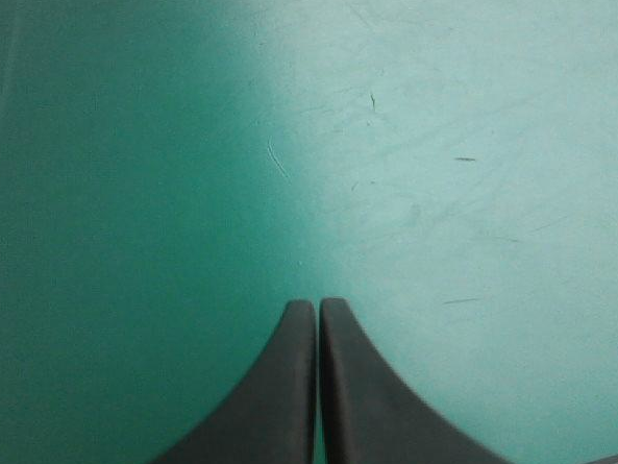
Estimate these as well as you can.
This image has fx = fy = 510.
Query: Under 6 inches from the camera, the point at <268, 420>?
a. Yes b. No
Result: a. Yes
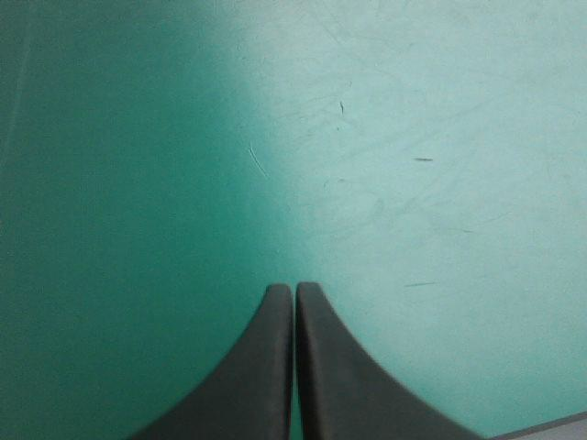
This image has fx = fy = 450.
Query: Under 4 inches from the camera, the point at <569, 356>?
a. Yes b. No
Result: b. No
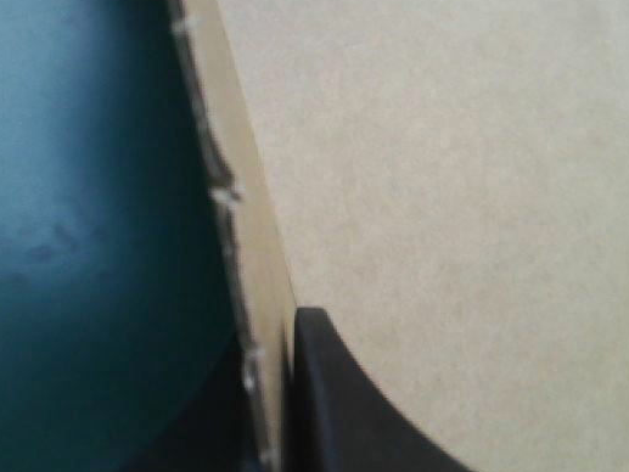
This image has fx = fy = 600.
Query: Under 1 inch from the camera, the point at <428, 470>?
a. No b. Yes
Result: a. No
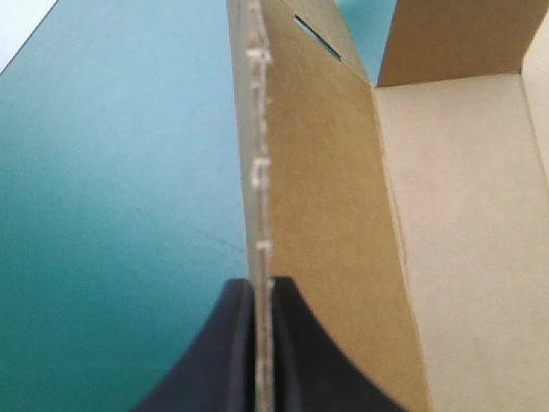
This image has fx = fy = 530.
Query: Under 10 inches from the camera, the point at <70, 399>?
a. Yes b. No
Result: b. No
